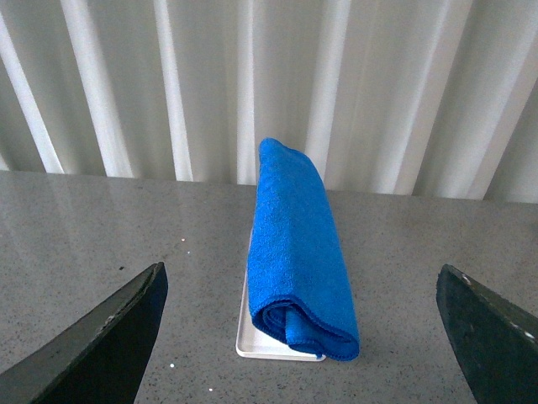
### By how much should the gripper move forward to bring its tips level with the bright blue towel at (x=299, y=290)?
That'd be 141 millimetres.

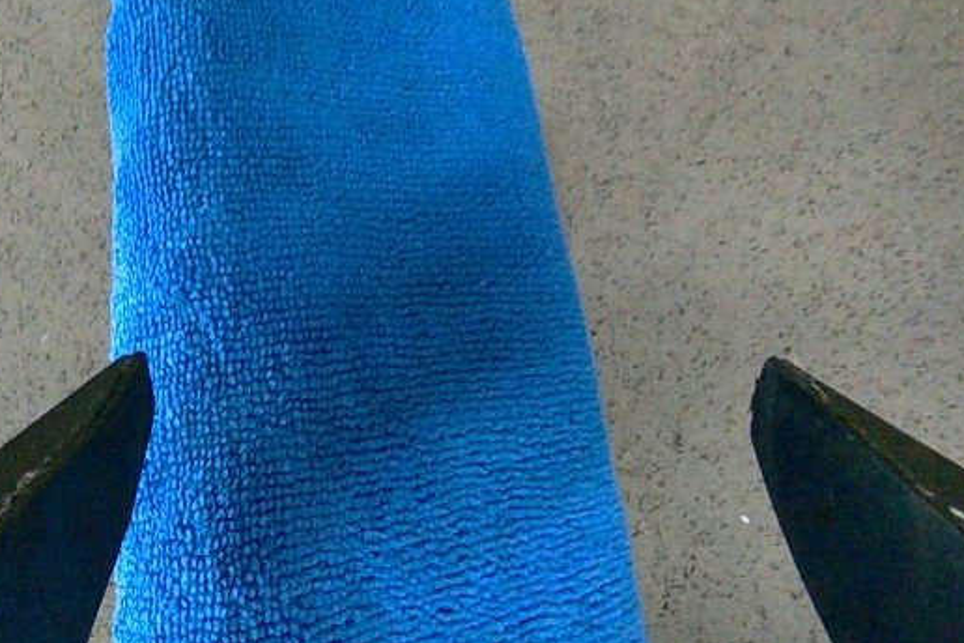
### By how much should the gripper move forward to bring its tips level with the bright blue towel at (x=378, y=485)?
That'd be 19 millimetres.

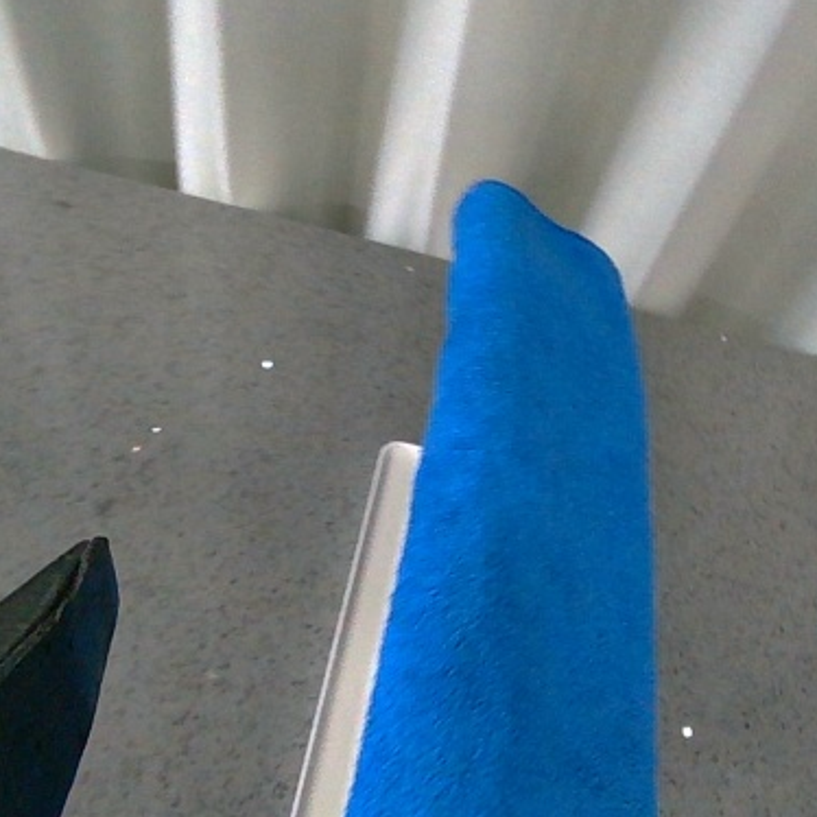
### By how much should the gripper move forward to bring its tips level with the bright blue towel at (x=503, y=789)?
That'd be 81 millimetres.

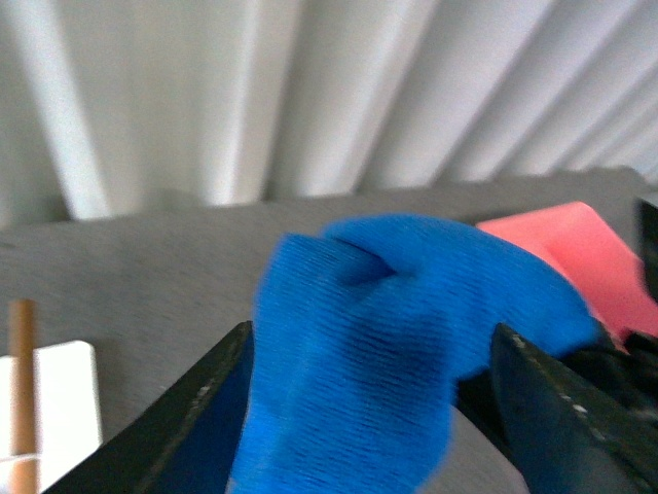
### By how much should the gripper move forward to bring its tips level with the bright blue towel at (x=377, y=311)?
That'd be 20 millimetres.

